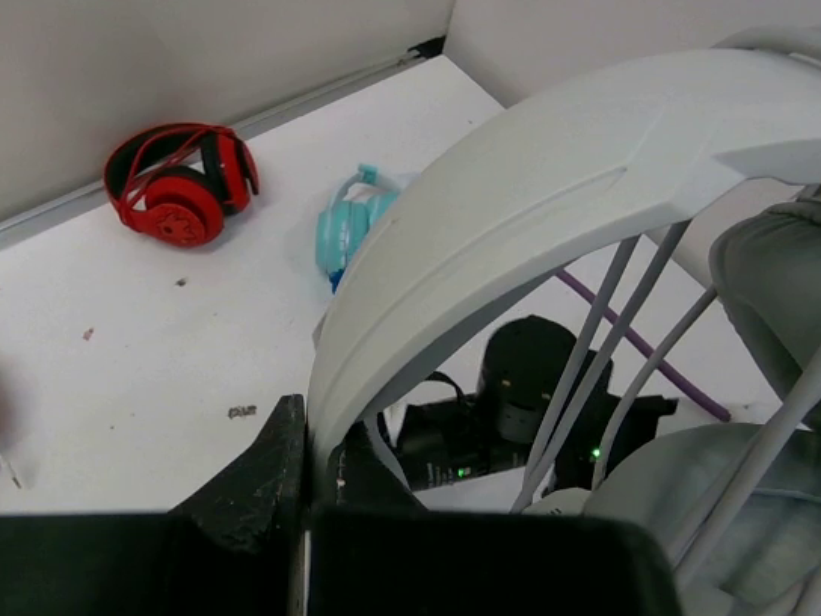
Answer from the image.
30 cm: is the red headphones located at x=183, y=187 wider than that? Write 1 for yes and 0 for no.

0

What's the spatial distance between the red headphones located at x=183, y=187 and the item located at x=545, y=180?

57.8 cm

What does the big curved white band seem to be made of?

Smooth plastic

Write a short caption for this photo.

A large white headset looms close to the camera above a white tabletop with smaller items scattered on it.

Is the item located at x=545, y=180 farther from the camera than the red headphones located at x=183, y=187, or is it the other way around?

the red headphones

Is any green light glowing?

Yes, on the black equipment

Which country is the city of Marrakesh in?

Marrakesh is in Morocco.

